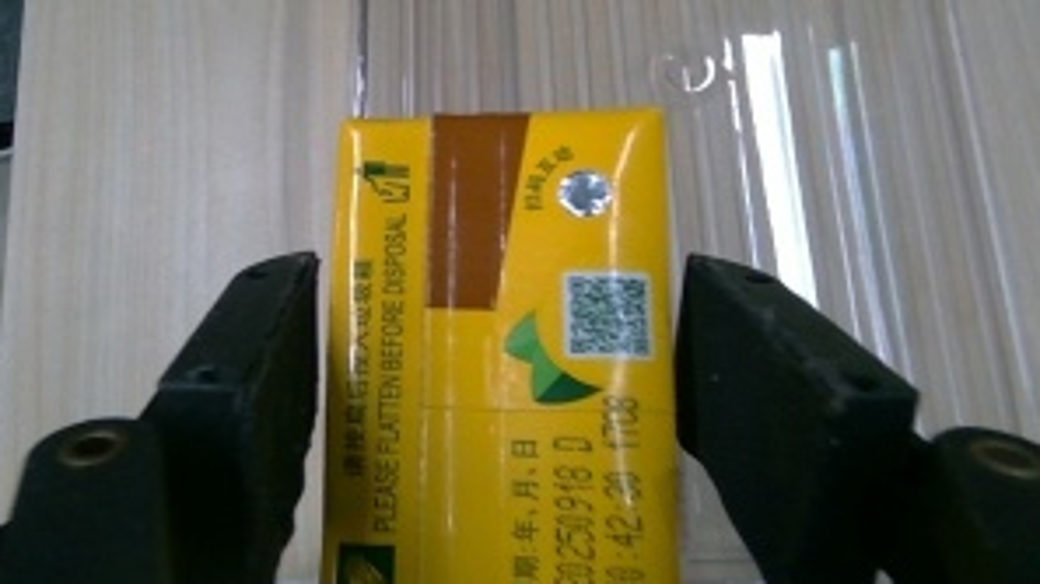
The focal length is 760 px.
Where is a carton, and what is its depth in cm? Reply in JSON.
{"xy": [495, 358], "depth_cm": 8.6}
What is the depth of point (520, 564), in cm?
8.1
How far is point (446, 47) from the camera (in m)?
0.22
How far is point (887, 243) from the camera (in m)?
0.20
